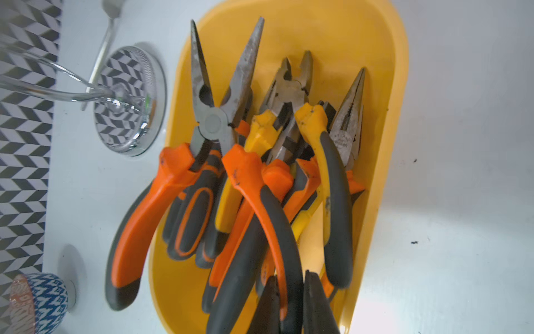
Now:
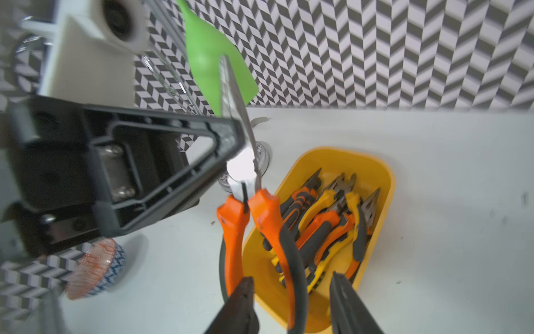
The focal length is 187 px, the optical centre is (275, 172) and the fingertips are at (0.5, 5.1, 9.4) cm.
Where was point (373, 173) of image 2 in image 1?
[348, 32]
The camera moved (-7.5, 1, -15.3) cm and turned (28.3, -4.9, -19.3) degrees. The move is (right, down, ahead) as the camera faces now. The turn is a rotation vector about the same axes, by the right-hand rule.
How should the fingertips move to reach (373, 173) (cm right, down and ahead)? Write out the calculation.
Match in image 1: (348, 32)
Lens distortion: small
With the camera's turn undone = (348, 32) rotated by (-28.3, 4.9, 19.3) degrees = (376, 168)
Parallax in y = 168 − 173 = -5 px, too small to triangulate
Depth ≈ 29.9 cm
Right of the camera = (x − centre x) × depth / focal length = (373 − 275) × 29.9 / 187 = 15.7 cm
Down from the camera = (y − centre y) × depth / focal length = (173 − 172) × 29.9 / 187 = 0.2 cm
Offset = (right, down, depth) − fingertips = (15.7, 0.2, 29.9) − (0.5, 5.1, 9.4) = (15.2, -4.9, 20.5) cm
Between the fingers? no
